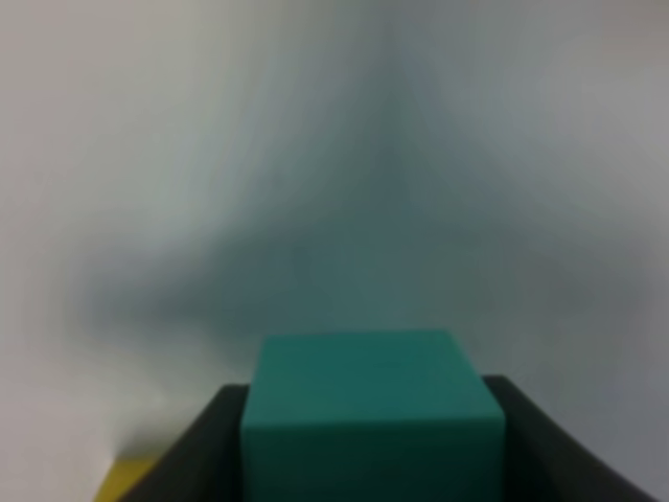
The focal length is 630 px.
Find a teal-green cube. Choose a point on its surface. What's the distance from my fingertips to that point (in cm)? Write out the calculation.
Where the fingertips would meet: at (349, 410), depth ≈ 12.0 cm
Teal-green cube: at (370, 417), depth ≈ 10.6 cm
Ahead = object depth − fingertip depth = 10.6 − 12.0 = -1.4 cm
Right of the fingertips ≈ 0.3 cm
Down from the fingertips ≈ -0.2 cm
Total distance = √(ahead² + right² + down²) = √((-1.4)² + 0.3² + (-0.2)²) = 1.4 cm
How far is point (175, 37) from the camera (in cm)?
15.3
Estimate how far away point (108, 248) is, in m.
0.160
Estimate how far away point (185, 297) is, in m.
0.163
